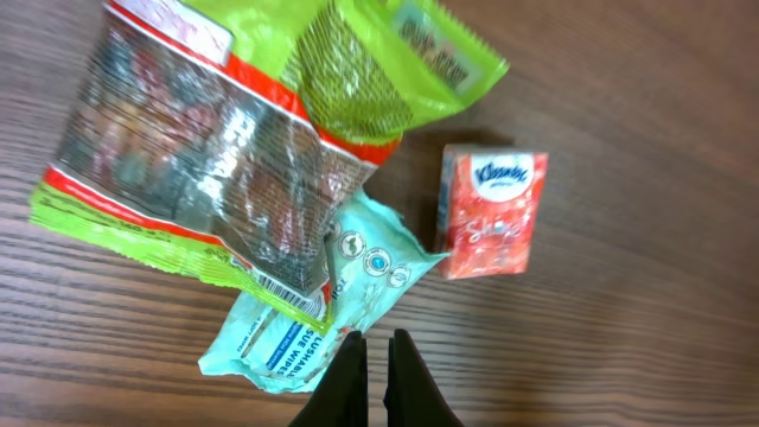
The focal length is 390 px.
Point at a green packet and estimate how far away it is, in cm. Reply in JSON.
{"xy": [386, 67], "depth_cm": 14.6}
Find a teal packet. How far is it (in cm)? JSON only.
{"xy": [267, 349], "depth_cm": 19.1}
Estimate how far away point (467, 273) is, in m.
0.219
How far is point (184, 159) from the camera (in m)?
0.146
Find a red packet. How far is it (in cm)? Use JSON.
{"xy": [491, 185], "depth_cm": 19.8}
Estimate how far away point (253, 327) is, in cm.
19.4
